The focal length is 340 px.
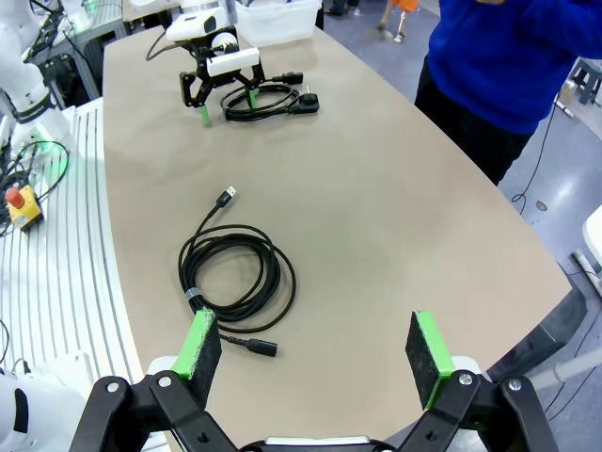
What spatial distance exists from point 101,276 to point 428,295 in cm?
57.2

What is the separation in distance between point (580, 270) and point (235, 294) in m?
1.878

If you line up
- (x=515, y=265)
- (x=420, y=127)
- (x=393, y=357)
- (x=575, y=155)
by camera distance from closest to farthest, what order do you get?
(x=393, y=357) < (x=515, y=265) < (x=420, y=127) < (x=575, y=155)

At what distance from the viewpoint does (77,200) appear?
680mm

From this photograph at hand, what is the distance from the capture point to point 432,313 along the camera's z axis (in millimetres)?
396

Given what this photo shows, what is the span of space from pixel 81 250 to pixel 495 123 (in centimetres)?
100.0

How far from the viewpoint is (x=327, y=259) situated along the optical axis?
0.438 meters

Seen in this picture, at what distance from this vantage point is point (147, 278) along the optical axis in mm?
419

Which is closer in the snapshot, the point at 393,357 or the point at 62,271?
the point at 393,357

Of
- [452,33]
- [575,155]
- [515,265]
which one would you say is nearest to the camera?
[515,265]

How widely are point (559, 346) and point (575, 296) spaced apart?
0.204 m

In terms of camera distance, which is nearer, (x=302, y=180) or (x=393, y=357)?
(x=393, y=357)

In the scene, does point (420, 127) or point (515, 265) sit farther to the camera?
point (420, 127)

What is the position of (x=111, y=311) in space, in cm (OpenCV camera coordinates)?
(-34.3, 14.1, 53.7)

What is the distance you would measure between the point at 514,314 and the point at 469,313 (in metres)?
0.072

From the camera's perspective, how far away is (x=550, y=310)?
0.393m

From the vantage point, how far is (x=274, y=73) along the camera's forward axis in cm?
68.7

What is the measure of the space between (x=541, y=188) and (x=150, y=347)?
2170mm

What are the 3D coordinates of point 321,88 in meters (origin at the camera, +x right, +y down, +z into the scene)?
(0.039, -0.297, 0.656)

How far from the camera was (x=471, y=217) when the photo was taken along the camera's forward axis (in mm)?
480

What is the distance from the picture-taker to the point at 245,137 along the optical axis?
56.8cm

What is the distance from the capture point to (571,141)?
6.666 feet

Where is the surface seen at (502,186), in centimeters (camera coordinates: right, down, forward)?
(115.3, -26.4, 171.1)
